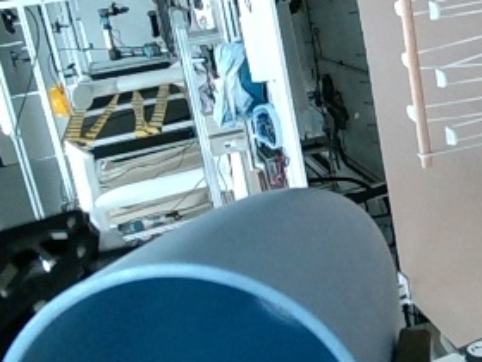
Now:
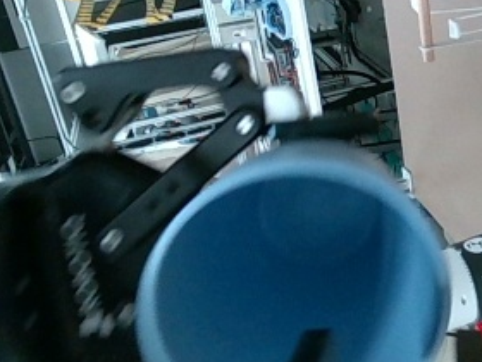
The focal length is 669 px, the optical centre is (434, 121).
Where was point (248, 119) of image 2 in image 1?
moved
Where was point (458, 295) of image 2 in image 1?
out of view
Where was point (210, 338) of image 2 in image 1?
out of view
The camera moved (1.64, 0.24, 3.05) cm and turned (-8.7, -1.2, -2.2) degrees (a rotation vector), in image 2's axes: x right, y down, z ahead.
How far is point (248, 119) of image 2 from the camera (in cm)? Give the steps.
Same point in image 1: it moved, so can't triangulate
Estimated depth ≈ 23.5 cm
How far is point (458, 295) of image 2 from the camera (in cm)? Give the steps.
Same point in image 1: out of view, so can't triangulate
Estimated depth ≈ 88.7 cm
